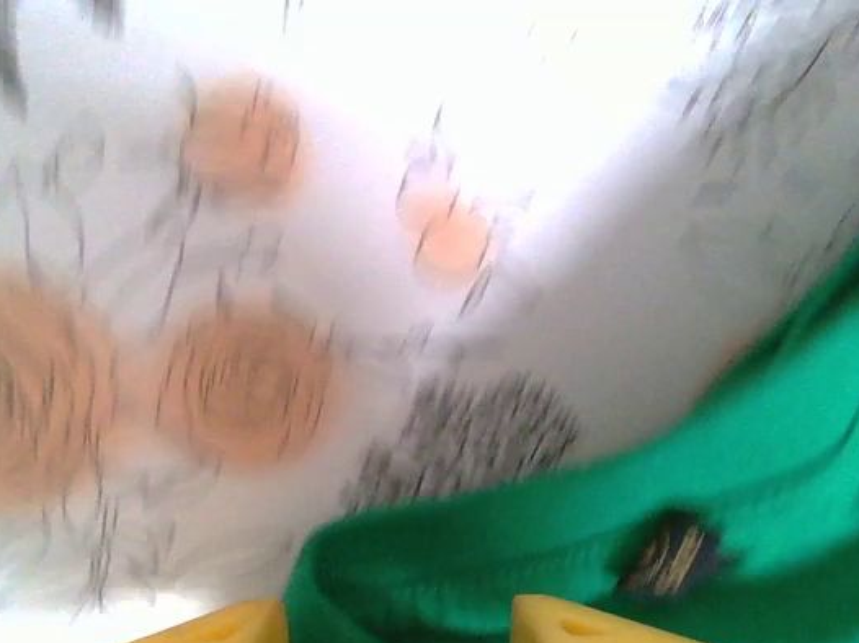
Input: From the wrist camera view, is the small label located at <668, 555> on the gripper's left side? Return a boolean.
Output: false
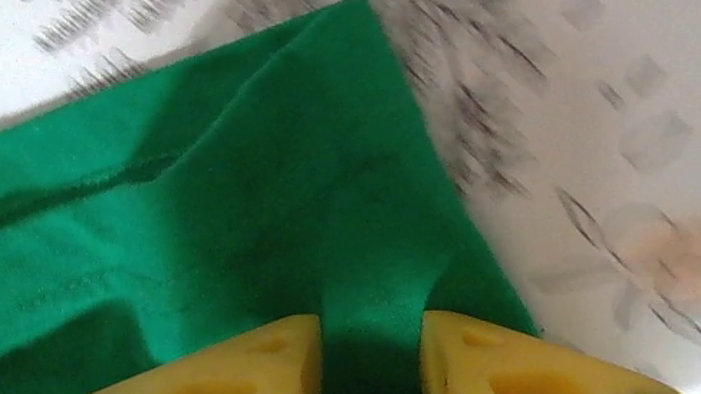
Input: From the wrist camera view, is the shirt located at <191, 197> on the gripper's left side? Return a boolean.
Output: true
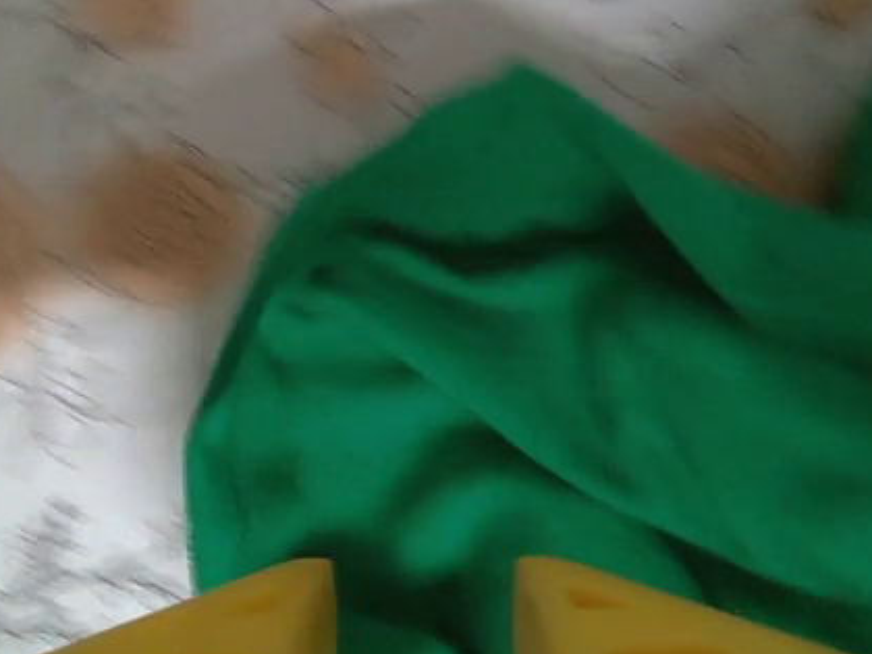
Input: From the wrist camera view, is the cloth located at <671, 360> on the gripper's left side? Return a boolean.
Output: false
